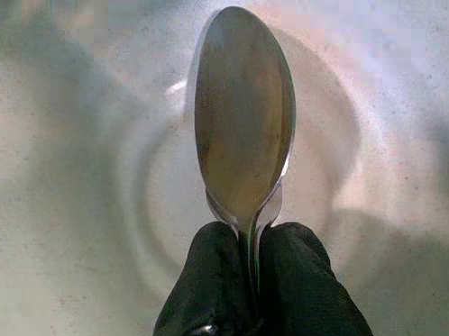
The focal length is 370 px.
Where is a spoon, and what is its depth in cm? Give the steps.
Pixel: (245, 113)
Edge pixels: (199, 162), (287, 162)
Size in pixels = 287 - 199 = 88 px
Actual size ≈ 2.5 cm
Distance = focal length * actual size / size in pixels = 370 * 2.5 / 88 = 10.5 cm
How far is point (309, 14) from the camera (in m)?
0.115
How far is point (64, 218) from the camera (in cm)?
12.0
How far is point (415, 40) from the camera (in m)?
0.108
